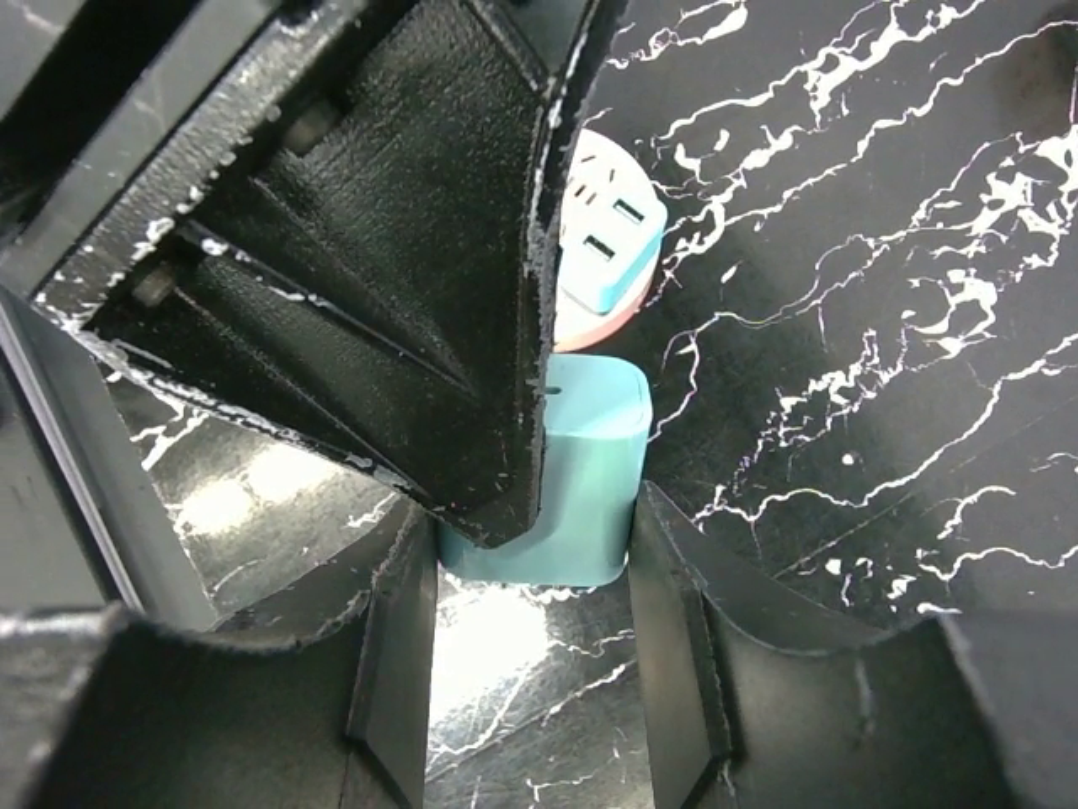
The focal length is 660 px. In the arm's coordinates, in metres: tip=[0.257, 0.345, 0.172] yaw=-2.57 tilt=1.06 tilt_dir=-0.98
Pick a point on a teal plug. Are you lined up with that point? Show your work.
Teal plug: at (597, 420)
Spot straight below the gripper: (537, 497)
Offset right in the picture ~ 0.013 m
Offset up in the picture ~ 0.012 m
Picture right, in the arm's axes = (cos(yaw), sin(yaw)) = (cos(-2.57), sin(-2.57)) = (-0.841, -0.541)
Picture up, in the arm's axes = (-sin(yaw), cos(yaw)) = (0.541, -0.841)
Move = offset right * picture right + offset up * picture up = 0.013 * (-0.841, -0.541) + 0.012 * (0.541, -0.841) = (-0.004, -0.017) m
Goal = tip + move = (0.257, 0.345) + (-0.004, -0.017) = (0.253, 0.328) m
Length of the move = sqrt((-0.004)**2 + (-0.017)**2) = 0.017 m
Lined up (within 0.02 m)? 0.017 < 0.02, so yes
